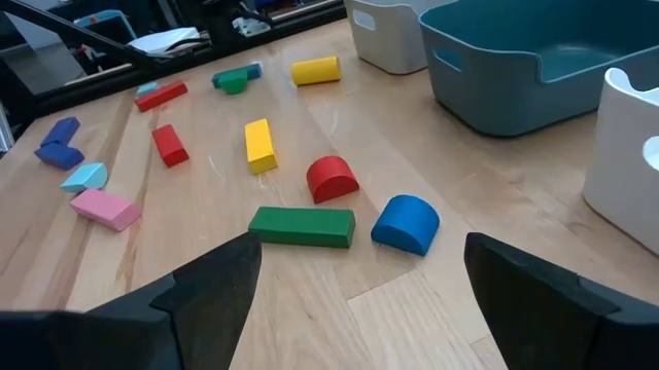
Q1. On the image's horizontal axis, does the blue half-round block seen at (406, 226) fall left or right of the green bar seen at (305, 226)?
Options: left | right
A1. right

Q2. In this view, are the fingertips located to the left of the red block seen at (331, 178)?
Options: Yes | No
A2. No

